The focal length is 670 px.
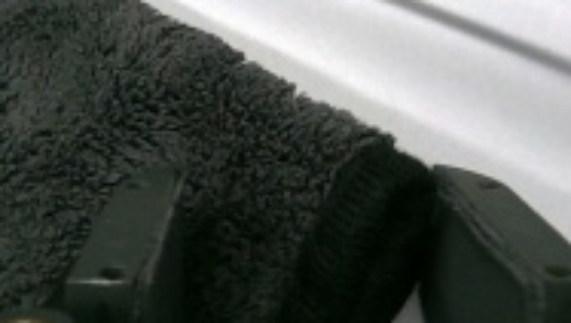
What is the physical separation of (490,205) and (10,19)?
107mm

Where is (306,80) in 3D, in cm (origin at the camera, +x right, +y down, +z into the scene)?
(0.4, -1.7, 14.0)

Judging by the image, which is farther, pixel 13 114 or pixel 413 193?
pixel 13 114

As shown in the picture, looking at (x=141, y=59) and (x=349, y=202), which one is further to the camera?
(x=141, y=59)

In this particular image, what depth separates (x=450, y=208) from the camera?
86mm

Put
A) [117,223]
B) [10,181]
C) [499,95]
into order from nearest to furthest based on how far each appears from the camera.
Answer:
[117,223]
[10,181]
[499,95]

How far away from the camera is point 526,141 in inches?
4.80

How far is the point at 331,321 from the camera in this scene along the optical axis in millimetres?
85

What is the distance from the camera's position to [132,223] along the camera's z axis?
7.9 cm

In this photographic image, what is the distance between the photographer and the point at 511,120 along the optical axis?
0.410 ft

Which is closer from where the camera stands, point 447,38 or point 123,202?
point 123,202

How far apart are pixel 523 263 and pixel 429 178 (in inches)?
0.86

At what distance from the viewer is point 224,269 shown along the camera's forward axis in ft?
0.286

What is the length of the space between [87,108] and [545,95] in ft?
0.271

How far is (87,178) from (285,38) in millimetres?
66

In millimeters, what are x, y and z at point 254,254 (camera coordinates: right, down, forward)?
(-4, 13, 90)

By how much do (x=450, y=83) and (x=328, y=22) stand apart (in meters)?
0.031

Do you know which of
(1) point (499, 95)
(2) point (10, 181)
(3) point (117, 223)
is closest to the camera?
(3) point (117, 223)

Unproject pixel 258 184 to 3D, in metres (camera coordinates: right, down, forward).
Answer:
(-0.004, 0.003, 0.089)

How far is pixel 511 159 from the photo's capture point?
4.75 inches

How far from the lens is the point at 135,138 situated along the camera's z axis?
0.323 feet

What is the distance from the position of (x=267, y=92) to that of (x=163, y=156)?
0.058 feet

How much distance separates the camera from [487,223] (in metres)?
0.079
